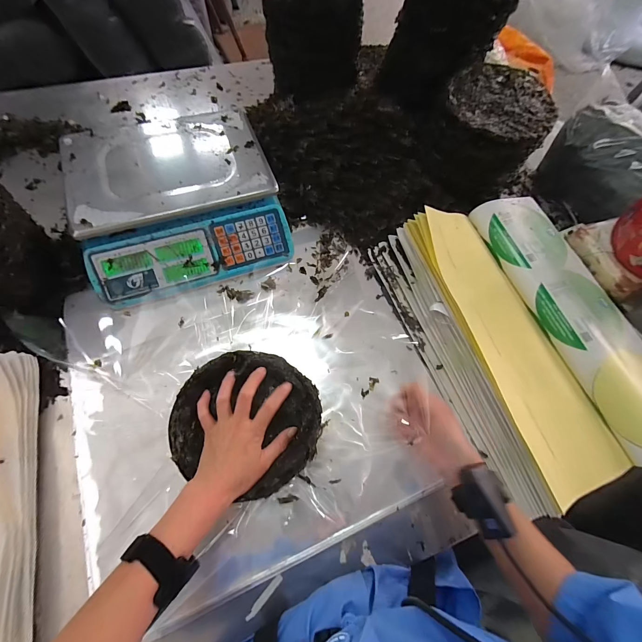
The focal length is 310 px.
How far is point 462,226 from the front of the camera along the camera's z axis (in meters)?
0.575

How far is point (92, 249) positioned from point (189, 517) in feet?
1.394

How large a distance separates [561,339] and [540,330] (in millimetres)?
32

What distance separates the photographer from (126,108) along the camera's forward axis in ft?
2.399

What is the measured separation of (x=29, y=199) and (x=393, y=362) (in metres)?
0.773

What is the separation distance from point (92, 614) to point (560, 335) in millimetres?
673

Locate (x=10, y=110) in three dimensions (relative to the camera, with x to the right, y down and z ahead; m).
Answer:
(-0.719, -0.486, 0.709)

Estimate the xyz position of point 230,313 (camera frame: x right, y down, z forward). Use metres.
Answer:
(-0.132, -0.011, 0.447)

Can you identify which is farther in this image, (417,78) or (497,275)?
(417,78)

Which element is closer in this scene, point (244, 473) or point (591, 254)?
point (244, 473)

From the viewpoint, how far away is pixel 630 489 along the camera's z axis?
0.679 metres

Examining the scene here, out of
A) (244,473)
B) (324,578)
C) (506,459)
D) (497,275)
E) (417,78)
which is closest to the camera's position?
(244,473)

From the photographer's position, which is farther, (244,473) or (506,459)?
(506,459)

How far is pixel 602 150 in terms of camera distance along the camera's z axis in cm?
62.4

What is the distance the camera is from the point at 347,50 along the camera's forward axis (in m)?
0.661

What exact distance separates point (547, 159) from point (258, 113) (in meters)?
0.687

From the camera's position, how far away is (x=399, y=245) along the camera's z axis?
1.826ft

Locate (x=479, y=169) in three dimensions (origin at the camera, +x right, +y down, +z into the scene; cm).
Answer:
(29.2, -27.9, 56.4)

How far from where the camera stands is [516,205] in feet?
1.955

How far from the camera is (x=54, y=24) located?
39.78 inches

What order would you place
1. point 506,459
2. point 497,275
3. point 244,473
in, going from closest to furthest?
point 244,473 → point 506,459 → point 497,275

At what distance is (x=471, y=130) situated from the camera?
0.514 meters

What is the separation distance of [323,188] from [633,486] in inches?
36.58
